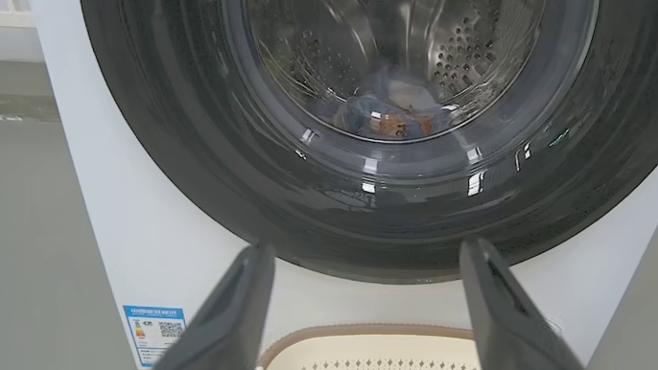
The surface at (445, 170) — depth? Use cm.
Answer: 43cm
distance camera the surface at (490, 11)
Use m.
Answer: 0.37m
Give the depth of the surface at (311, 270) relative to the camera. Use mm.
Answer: 505mm
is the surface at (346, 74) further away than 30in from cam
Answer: No
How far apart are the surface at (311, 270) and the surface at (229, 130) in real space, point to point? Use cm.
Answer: 18cm
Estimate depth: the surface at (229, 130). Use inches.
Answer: 16in
